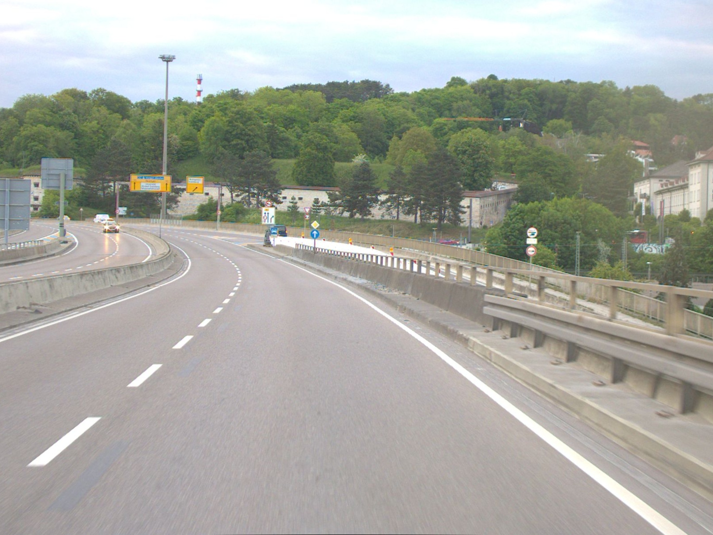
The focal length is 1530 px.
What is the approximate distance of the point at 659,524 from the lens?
27.8ft

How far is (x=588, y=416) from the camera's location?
13467mm

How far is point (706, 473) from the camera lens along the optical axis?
31.1 feet

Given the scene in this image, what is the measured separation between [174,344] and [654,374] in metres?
10.5

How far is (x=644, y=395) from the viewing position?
46.2ft

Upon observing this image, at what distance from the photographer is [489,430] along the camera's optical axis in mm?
12755

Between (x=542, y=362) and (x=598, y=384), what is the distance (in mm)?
2655

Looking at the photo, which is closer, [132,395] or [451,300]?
[132,395]

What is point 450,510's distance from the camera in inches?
348

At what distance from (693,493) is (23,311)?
2294 cm

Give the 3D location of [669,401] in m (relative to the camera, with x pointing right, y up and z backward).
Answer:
(2.74, -1.16, -13.42)

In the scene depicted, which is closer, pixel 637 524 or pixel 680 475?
pixel 637 524

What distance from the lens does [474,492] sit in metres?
9.55

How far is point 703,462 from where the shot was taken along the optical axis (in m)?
9.67

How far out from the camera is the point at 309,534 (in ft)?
26.6

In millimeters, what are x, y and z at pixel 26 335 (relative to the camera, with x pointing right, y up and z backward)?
(-5445, -1113, -25090)

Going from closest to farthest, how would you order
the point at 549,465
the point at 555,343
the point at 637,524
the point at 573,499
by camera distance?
the point at 637,524
the point at 573,499
the point at 549,465
the point at 555,343

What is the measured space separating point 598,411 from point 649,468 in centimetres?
252

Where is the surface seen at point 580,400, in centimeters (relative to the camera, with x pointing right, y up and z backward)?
(204, -120, -1393)

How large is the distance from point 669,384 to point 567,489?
157 inches

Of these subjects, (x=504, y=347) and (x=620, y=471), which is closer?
(x=620, y=471)

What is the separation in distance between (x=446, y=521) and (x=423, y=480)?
1449mm

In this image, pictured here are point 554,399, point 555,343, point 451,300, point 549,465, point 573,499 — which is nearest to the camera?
point 573,499
